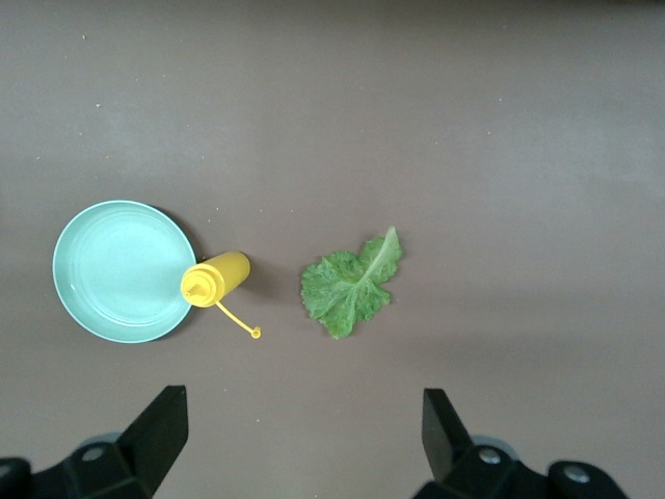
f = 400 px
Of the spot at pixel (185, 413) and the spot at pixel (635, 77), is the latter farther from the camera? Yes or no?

yes

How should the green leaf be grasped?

Gently, with light pressure.

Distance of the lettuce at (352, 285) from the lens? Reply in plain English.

552 millimeters from the camera.

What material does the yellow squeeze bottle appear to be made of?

The yellow squeeze bottle appears to be made of plastic.

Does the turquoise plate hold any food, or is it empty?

It is empty.

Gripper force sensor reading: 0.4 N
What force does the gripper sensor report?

0.4 N

